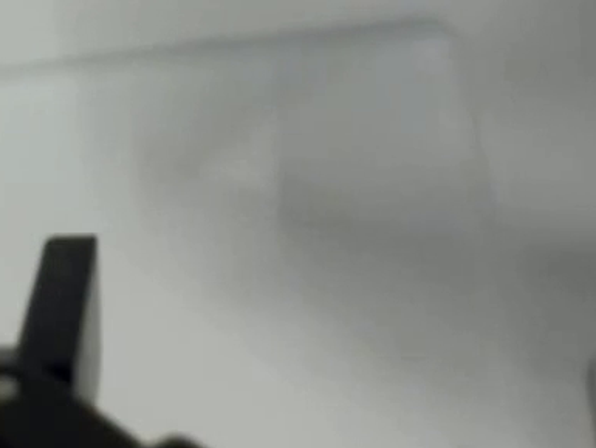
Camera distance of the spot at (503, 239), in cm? 16.4 centimeters
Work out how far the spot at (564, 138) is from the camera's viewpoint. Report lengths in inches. 6.1 inches
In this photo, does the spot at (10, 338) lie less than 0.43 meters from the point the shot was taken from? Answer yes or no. Yes
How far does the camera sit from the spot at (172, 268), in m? 0.186 meters
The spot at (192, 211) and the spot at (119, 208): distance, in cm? 1.3 centimeters
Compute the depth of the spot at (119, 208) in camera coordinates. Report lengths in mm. 183 millimeters
